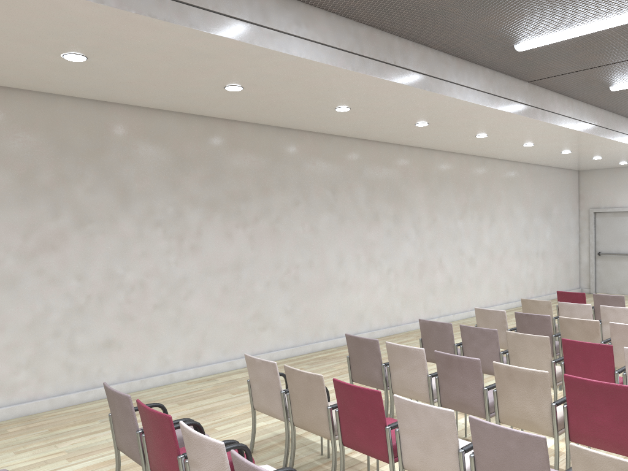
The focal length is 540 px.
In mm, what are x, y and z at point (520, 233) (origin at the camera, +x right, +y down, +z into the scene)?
(5042, -65, 13286)

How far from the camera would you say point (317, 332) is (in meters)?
8.76

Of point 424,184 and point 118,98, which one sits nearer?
point 118,98

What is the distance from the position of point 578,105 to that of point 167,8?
734 cm

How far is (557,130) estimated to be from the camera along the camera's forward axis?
29.2 feet

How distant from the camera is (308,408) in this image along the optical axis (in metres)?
4.15

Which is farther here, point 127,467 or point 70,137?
point 70,137

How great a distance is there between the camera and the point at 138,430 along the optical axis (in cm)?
358

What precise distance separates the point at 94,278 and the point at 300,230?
3255 millimetres

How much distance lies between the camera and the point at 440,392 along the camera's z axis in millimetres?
4759

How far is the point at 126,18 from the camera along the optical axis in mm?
3924

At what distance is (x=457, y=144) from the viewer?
10205 millimetres

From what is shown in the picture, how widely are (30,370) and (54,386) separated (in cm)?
33

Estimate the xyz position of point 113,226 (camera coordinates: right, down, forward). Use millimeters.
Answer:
(-2411, -113, 6529)

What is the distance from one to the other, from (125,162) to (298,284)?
10.6 ft

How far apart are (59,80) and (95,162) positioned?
3.72 ft

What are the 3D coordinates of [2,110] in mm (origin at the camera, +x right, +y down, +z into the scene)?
(-3288, -1328, 5734)

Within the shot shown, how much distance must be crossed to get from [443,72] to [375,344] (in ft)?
10.8

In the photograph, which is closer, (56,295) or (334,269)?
(56,295)

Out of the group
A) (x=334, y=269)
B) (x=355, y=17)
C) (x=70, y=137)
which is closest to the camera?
(x=355, y=17)

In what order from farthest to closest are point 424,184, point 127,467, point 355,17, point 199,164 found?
point 424,184 → point 199,164 → point 355,17 → point 127,467

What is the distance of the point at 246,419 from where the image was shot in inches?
222

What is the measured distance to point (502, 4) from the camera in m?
5.02
